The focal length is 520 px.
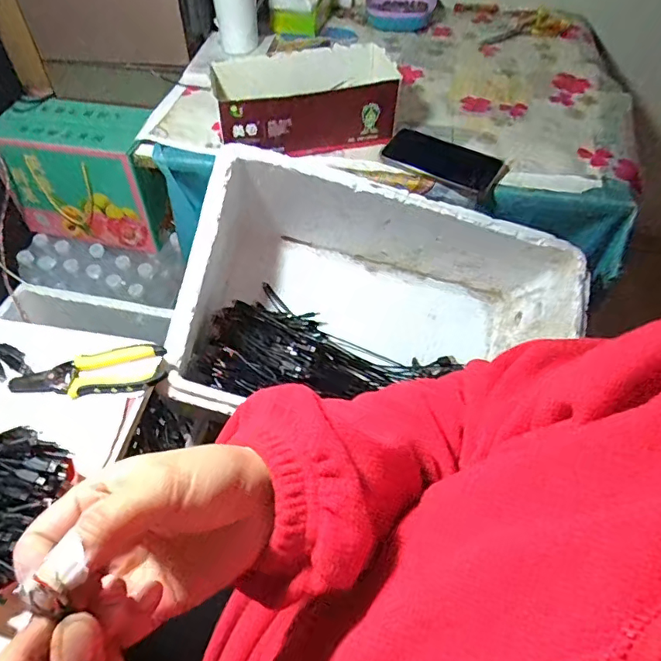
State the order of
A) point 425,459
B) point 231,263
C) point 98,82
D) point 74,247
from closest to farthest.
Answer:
point 425,459 → point 231,263 → point 98,82 → point 74,247

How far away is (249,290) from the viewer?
852mm

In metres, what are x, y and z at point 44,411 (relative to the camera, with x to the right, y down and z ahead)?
(-0.303, 0.086, 0.515)

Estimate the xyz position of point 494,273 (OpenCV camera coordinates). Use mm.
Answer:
(252, -86, 841)

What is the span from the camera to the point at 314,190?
2.331 ft

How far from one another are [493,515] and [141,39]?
3.165 ft

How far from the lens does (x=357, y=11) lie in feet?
3.419

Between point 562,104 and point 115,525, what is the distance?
916mm

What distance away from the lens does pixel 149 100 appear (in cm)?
97.2

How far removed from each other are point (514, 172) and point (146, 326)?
70.6 centimetres

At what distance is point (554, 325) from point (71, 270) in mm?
926

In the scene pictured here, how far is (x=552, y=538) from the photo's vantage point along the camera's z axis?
22.3cm

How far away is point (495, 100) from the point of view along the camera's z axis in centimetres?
87.9

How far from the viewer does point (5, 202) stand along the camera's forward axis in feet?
3.271

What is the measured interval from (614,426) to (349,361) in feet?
1.759

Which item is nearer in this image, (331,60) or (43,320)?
(331,60)

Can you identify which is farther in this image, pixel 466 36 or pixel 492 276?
pixel 466 36

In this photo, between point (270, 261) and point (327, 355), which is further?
point (270, 261)

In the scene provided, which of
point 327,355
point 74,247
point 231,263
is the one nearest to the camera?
point 327,355

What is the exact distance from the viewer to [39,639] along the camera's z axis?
7.06 inches

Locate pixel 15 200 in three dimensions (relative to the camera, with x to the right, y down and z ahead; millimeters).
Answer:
(-663, -272, 1038)

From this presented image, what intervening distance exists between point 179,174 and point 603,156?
2.046 feet

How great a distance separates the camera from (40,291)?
1003mm
